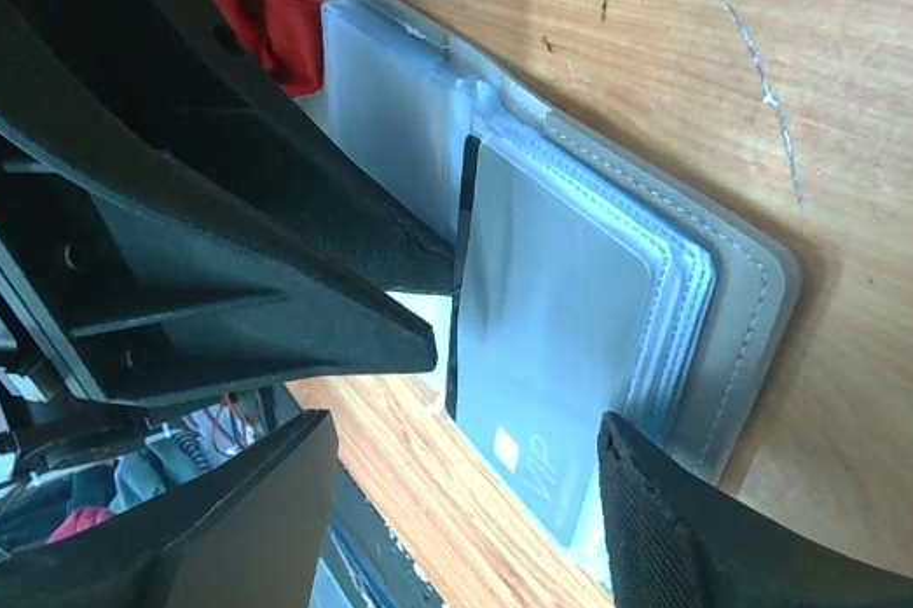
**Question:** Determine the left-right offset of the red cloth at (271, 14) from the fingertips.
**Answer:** 0.066 meters to the left

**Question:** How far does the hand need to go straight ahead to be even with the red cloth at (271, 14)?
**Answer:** 0.154 meters

